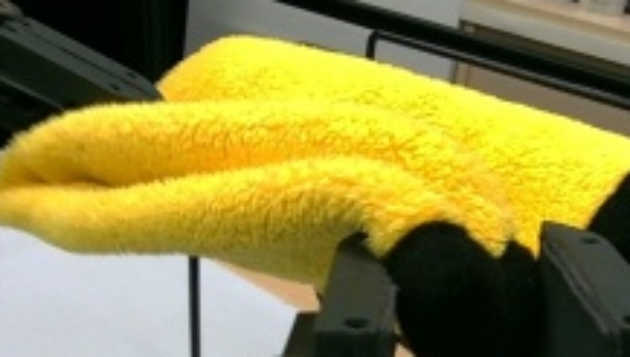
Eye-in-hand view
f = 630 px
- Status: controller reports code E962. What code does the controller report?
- E962
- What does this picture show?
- A fluffy yellow fabric item with black parts hangs folded over a dark bar, with black gripper fingers at the bottom edge and another dark device at the upper left.
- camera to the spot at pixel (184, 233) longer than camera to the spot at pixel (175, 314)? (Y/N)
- N
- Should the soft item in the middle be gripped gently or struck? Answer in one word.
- Gently
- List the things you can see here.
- Fluffy yellow fabric, black gripper fingers, dark bars, white surface
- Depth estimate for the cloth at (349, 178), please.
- About 10.3 cm
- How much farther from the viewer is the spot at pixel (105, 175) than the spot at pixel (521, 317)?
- About 5.8 cm
